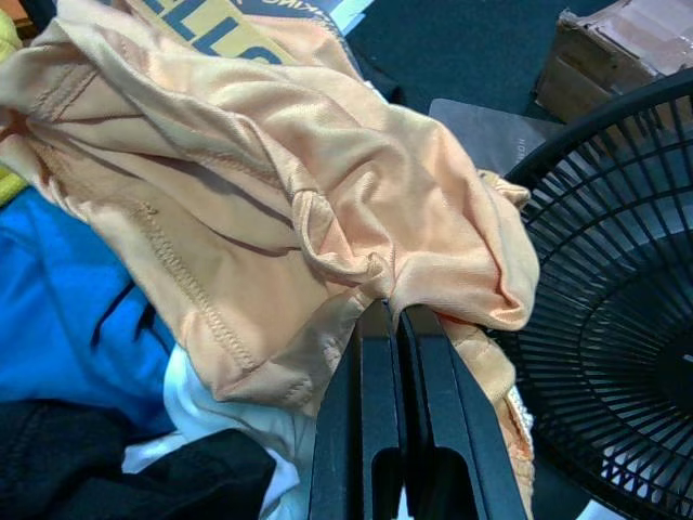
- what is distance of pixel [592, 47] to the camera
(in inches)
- about 29.7 inches
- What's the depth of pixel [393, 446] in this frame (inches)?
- about 2.6 inches
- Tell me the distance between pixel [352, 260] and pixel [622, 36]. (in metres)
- about 0.860 metres
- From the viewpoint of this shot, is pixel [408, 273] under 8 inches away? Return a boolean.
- true
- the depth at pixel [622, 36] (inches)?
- about 28.9 inches
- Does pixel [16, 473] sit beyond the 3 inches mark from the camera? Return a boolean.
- true
